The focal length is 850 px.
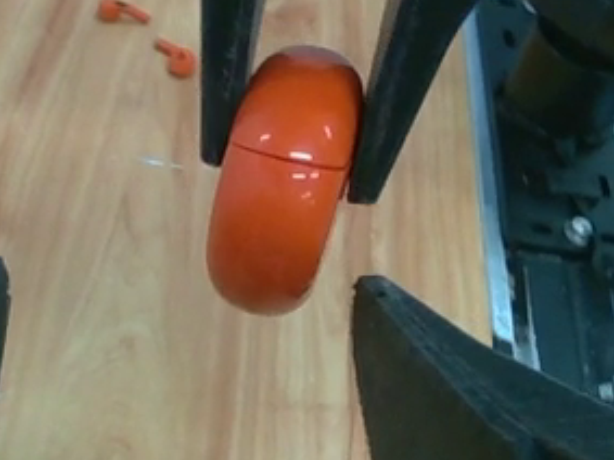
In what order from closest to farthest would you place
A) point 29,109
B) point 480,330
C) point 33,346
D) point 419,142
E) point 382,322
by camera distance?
point 382,322
point 33,346
point 480,330
point 29,109
point 419,142

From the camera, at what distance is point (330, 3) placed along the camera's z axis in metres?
0.550

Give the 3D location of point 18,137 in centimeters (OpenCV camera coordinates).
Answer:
(-15.7, -5.0, 44.3)

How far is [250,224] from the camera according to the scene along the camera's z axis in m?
0.134

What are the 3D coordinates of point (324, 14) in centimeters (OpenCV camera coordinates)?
(1.1, -13.8, 54.3)

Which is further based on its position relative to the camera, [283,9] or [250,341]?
[283,9]

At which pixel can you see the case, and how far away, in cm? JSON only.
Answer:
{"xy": [283, 202], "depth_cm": 13.3}

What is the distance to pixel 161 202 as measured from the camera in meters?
0.436

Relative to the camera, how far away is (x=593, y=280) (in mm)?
457

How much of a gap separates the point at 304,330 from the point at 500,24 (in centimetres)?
25.8

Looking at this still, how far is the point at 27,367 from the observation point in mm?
371

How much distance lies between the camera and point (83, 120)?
45.9cm

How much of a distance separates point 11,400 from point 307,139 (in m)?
0.277

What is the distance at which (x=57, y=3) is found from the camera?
50.8cm

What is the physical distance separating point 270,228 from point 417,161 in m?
0.358

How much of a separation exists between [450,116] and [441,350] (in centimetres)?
41.5

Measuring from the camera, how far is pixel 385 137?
0.142m

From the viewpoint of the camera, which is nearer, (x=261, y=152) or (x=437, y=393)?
(x=437, y=393)
